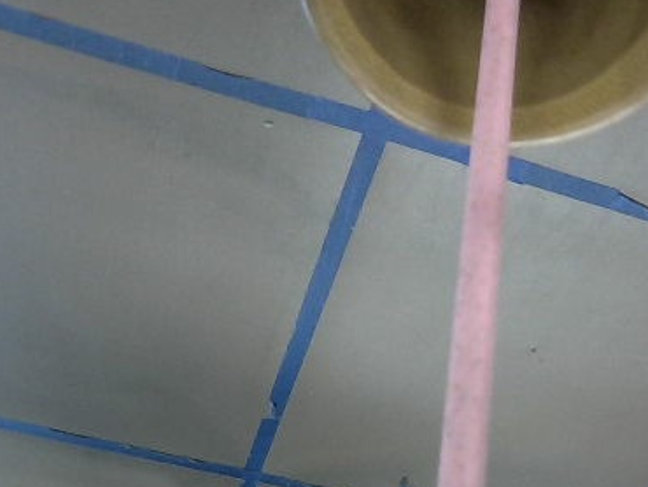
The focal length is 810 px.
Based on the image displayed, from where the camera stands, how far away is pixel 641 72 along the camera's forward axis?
7.12 inches

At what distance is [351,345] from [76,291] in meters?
0.13

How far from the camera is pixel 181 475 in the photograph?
474 millimetres

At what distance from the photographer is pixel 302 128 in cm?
31.9

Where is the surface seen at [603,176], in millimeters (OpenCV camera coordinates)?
(112, -27, 319)

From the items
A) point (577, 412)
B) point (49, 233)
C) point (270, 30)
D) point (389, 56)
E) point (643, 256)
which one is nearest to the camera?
point (389, 56)

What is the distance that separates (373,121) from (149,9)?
89 mm

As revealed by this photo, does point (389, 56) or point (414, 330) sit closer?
point (389, 56)

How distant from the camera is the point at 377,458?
1.477 feet

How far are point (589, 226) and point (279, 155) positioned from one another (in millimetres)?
132

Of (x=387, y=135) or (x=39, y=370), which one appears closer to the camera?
(x=387, y=135)

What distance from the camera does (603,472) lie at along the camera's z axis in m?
0.44

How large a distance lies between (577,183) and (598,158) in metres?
0.01

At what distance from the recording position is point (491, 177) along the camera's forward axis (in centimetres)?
15.0

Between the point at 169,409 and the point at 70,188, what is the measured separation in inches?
5.64

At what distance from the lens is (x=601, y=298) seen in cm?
36.0

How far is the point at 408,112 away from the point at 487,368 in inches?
2.81

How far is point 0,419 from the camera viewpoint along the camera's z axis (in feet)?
1.48

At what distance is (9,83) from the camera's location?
0.32 meters

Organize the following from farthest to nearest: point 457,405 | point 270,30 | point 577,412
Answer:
point 577,412
point 270,30
point 457,405

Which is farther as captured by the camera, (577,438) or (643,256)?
(577,438)

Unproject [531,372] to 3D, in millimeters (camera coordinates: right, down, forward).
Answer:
(104, 64, 395)

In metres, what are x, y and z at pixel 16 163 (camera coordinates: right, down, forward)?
(-0.123, -0.032, 0.342)
